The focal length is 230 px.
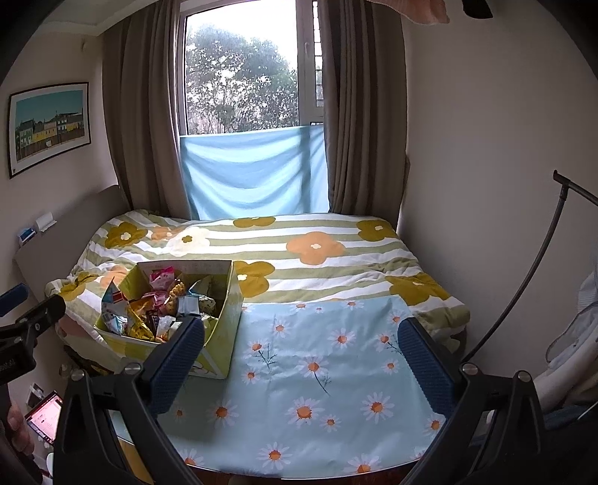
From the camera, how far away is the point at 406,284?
0.82m

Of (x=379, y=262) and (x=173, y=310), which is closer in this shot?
(x=173, y=310)

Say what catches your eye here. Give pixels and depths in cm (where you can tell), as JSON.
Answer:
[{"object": "bare cloth", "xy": [317, 373], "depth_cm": 41.4}, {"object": "lit screen", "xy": [45, 413]}]

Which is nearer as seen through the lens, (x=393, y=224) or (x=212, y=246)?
(x=212, y=246)

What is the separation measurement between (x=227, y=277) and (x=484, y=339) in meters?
0.75

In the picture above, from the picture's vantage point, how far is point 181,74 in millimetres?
1088

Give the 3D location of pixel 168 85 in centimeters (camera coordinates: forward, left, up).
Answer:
(100.6, 86.0, 111.3)

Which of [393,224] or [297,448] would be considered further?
[393,224]

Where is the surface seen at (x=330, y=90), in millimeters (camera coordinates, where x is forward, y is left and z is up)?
(1111, -186, 990)

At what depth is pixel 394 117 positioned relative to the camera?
1.17m

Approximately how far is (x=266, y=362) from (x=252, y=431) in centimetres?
15.5

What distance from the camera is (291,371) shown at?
0.42m

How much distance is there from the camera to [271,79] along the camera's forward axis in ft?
4.09

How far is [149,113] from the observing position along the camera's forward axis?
1113 mm

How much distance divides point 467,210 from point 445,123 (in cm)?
44.6

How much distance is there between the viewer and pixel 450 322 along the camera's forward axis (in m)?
0.63

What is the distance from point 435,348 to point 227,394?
418 millimetres

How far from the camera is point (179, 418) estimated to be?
30.9 cm
